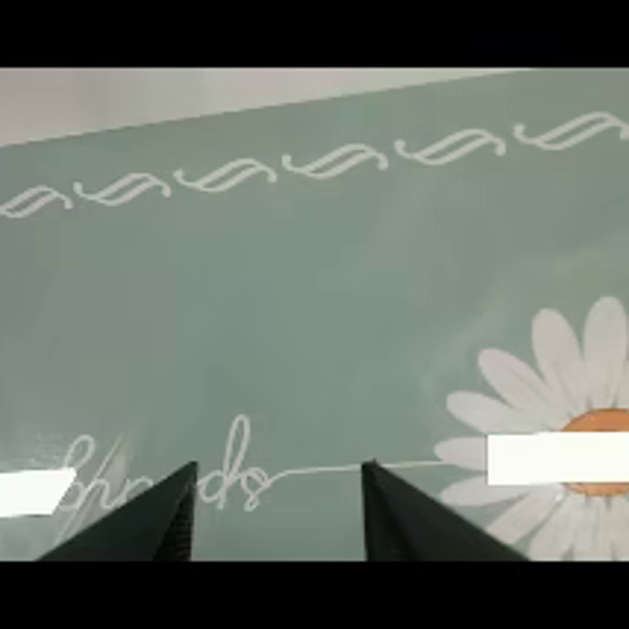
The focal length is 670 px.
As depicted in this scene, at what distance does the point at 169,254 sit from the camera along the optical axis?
23.8 centimetres

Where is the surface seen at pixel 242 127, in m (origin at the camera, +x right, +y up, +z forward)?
(-0.023, 0.060, 0.221)

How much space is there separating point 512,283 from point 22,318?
17.9 cm

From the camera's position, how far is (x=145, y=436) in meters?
0.27

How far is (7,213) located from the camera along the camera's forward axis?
0.775ft

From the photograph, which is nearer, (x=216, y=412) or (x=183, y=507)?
(x=183, y=507)

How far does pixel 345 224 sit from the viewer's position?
22.9 centimetres

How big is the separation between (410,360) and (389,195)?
0.06 metres

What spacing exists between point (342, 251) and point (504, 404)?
3.18 inches

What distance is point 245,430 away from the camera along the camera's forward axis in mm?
261

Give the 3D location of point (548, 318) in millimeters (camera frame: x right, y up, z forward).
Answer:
(79, -2, 234)

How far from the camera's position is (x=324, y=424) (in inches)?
10.09

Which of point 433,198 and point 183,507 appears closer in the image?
point 183,507

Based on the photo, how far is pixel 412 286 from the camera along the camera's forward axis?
0.770 feet

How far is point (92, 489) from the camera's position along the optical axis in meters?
0.28

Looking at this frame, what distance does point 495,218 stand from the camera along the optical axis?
0.22 metres

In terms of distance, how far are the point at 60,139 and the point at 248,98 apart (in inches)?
2.58

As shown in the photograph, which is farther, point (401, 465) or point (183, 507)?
point (401, 465)

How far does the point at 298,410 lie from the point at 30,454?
0.381ft

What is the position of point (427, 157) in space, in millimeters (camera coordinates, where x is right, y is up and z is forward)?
(36, 50, 220)

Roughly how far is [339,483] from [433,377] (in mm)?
59
